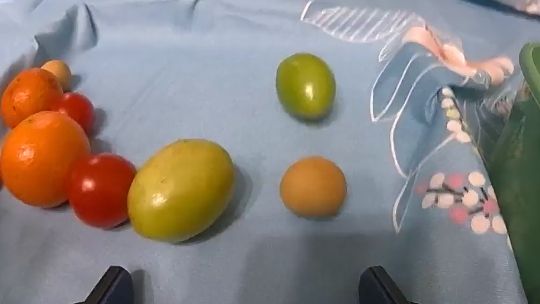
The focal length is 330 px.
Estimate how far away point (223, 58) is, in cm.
22.3
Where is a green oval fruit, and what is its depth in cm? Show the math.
Position in the image: (303, 77)
Opposite edges: (276, 87), (335, 87)
Apparent span = 335 - 276 = 59 px
True span ~ 3.2 cm
Distance from the camera = focal length * true span / apparent span = 330 * 3.2 / 59 = 17.9 cm
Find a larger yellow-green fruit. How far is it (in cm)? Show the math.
Position in the image: (182, 188)
Opposite edges: (138, 233), (223, 148)
Apparent span = sqrt((223 - 138)**2 + (233 - 148)**2) = 120 px
True span ~ 4.6 cm
Distance from the camera = focal length * true span / apparent span = 330 * 4.6 / 120 = 12.6 cm
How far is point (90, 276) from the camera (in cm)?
11.9
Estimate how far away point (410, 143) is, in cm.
16.2
